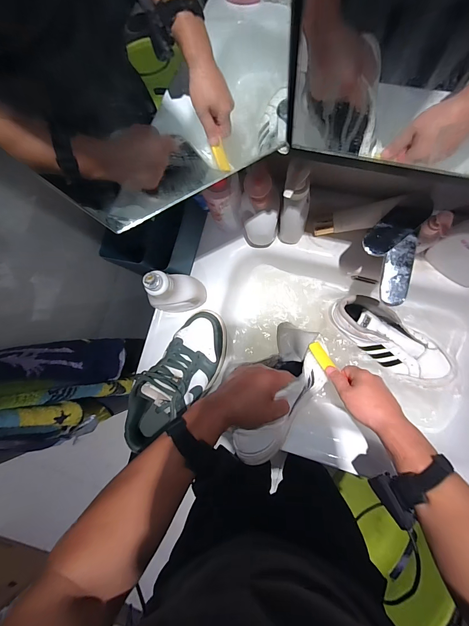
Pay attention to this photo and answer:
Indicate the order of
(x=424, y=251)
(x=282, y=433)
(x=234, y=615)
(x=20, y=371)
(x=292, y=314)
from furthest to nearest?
(x=292, y=314)
(x=424, y=251)
(x=282, y=433)
(x=20, y=371)
(x=234, y=615)

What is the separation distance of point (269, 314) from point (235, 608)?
0.513 meters

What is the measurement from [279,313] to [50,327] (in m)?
0.459

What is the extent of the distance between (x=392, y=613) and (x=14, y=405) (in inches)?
39.94

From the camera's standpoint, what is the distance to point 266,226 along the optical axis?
534 millimetres

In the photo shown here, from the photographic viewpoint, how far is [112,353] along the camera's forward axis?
583 mm

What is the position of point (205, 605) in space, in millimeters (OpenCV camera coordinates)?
(-25, 254, 262)

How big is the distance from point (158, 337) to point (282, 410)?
12.27 inches

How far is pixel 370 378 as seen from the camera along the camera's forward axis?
1.605ft

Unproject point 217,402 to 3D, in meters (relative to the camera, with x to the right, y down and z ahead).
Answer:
(-0.024, 0.124, 0.417)

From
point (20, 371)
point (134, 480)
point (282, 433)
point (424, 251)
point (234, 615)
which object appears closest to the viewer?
point (234, 615)

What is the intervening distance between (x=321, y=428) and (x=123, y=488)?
1.247ft

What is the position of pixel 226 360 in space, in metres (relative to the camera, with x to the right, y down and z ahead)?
(-0.017, 0.109, 0.698)

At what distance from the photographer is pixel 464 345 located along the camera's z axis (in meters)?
0.633

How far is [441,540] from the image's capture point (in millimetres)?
348

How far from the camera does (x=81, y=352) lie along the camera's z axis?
505 mm

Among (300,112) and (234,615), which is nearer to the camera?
(234,615)

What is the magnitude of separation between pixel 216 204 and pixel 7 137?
294 mm

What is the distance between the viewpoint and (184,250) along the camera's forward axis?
1.927ft

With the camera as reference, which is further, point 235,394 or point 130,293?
point 130,293

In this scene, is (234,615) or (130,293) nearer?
(234,615)

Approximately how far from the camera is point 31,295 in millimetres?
468

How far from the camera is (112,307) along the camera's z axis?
0.679 meters
